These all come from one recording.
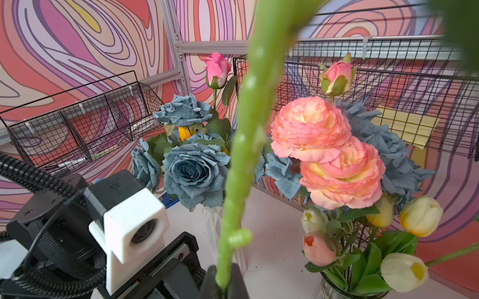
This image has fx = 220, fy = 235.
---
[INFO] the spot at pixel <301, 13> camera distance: 6 cm
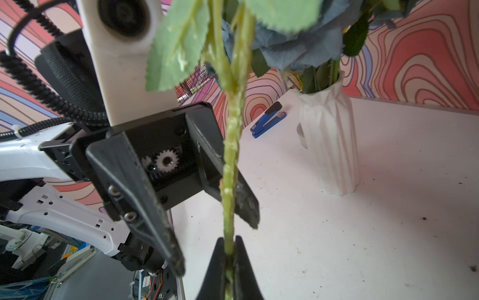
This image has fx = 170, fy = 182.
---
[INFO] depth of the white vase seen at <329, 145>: 30 cm
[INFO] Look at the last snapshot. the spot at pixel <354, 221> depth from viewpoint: 33 cm
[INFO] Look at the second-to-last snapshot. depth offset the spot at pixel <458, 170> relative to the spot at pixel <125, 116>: -26 cm
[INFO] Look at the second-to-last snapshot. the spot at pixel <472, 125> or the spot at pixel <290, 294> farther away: The spot at pixel <290, 294>
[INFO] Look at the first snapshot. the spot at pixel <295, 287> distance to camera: 52 cm
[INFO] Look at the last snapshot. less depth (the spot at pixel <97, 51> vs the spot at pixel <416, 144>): The spot at pixel <97, 51>
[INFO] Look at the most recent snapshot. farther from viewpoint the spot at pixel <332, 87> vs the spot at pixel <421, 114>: The spot at pixel <421, 114>
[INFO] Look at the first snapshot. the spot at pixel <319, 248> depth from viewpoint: 26 cm
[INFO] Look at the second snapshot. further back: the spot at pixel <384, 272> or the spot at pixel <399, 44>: The spot at pixel <399, 44>
